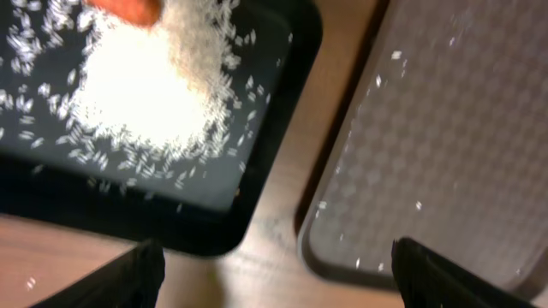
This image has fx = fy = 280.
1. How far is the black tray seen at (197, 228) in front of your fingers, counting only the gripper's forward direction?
About 10.8 cm
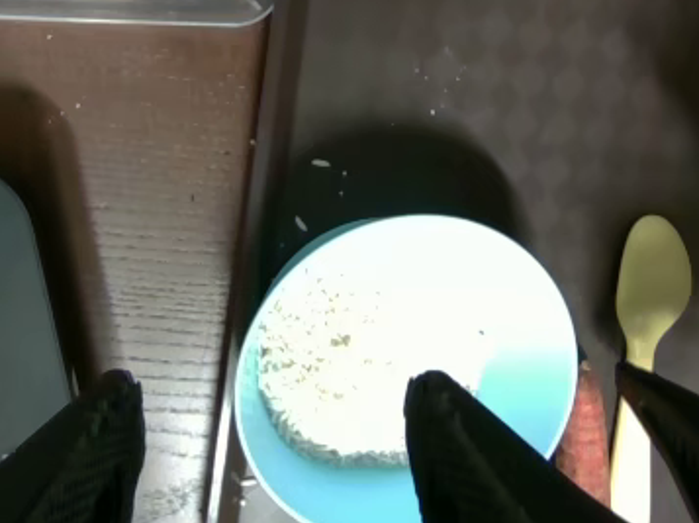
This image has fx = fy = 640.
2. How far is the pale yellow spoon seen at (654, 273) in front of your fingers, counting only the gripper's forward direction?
About 15.6 cm
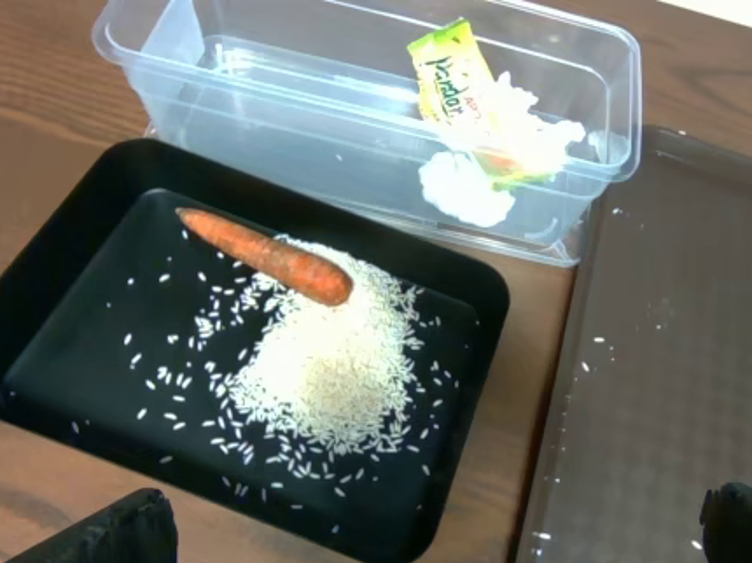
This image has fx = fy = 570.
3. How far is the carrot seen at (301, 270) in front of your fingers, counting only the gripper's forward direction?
About 25.8 cm
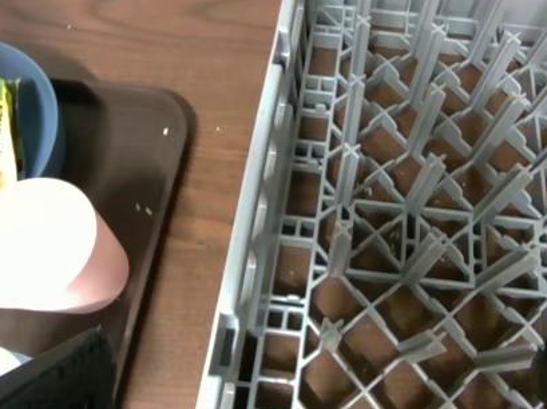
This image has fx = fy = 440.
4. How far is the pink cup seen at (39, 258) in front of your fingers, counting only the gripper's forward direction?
About 13.1 cm
